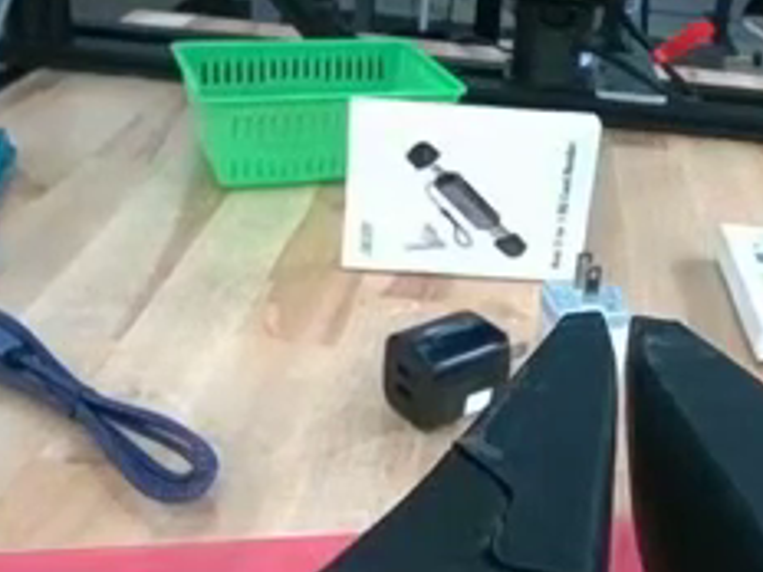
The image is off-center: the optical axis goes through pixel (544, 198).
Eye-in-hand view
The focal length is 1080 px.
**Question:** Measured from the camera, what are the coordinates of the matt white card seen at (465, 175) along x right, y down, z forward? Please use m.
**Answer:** (-0.033, -0.005, 0.504)

